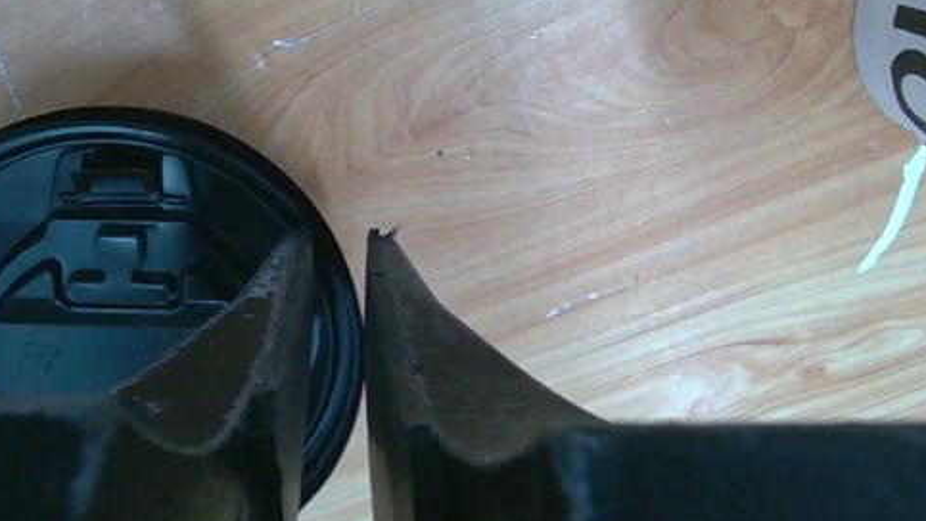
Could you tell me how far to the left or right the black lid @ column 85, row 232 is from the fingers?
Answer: 4.7 cm left.
